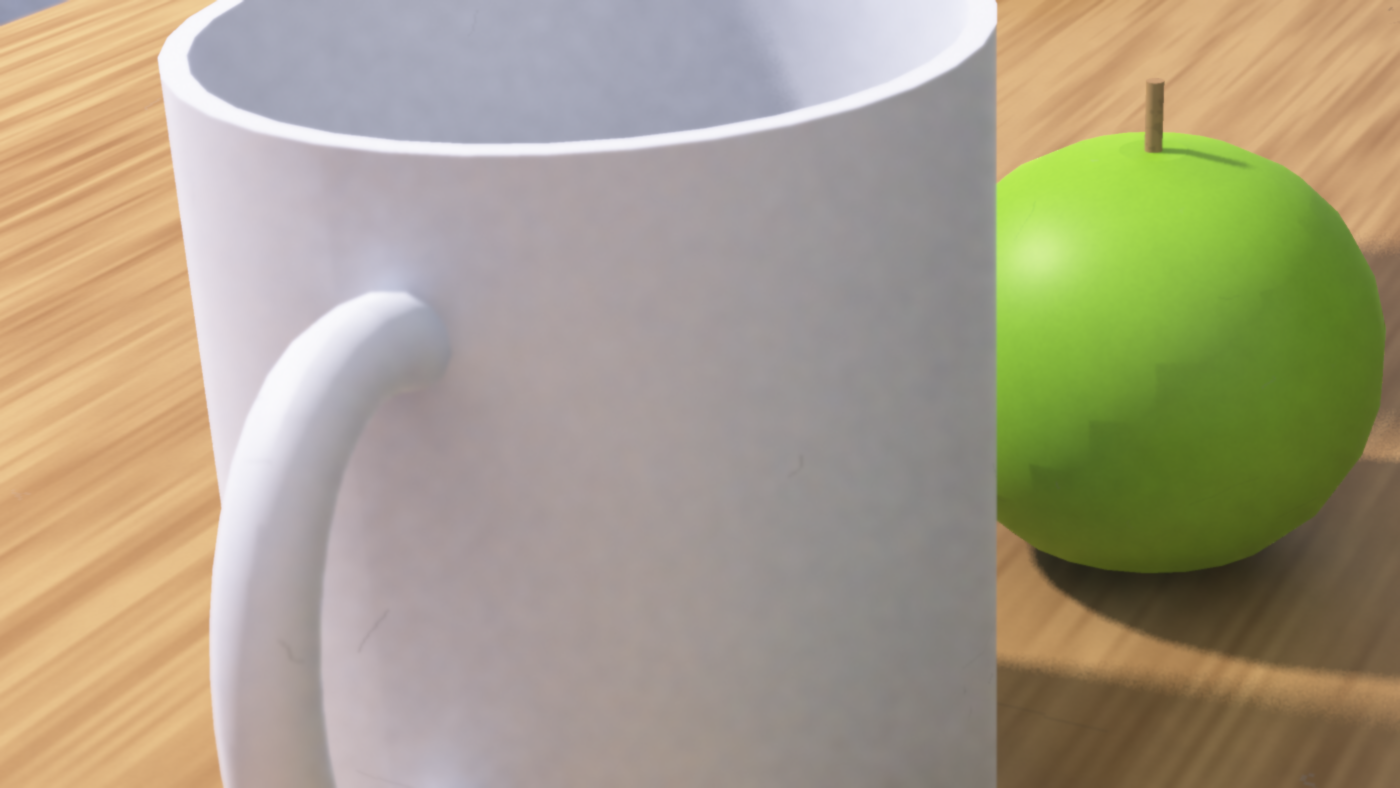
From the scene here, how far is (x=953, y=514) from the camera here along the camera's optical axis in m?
0.273

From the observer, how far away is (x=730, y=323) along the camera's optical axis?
243 mm

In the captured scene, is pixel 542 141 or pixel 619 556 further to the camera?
pixel 542 141

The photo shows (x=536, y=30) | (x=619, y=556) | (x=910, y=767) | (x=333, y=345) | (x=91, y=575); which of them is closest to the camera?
(x=333, y=345)

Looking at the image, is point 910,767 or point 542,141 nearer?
point 910,767

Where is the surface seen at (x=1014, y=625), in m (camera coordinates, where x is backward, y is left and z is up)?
(-0.353, -0.045, -0.033)

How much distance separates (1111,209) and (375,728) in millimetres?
130

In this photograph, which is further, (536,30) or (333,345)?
(536,30)

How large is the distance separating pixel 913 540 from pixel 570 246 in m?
0.055

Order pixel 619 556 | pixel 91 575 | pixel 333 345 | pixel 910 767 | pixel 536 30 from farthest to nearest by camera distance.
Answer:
1. pixel 91 575
2. pixel 536 30
3. pixel 910 767
4. pixel 619 556
5. pixel 333 345

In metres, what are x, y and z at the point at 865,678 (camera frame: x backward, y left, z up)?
(-0.268, -0.018, -0.031)

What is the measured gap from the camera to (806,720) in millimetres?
265

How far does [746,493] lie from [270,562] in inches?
2.09

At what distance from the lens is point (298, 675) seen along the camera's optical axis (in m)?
0.223

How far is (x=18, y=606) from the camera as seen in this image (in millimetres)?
373

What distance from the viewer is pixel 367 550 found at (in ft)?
0.845

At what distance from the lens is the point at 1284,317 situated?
0.332m

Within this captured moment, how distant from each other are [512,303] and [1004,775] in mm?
112

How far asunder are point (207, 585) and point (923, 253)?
16.1cm

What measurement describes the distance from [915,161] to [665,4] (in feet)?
0.252

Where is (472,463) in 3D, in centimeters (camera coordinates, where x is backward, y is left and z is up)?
(-24.8, 2.3, -0.7)

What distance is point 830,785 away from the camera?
270 millimetres

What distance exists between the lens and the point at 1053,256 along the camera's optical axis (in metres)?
0.337
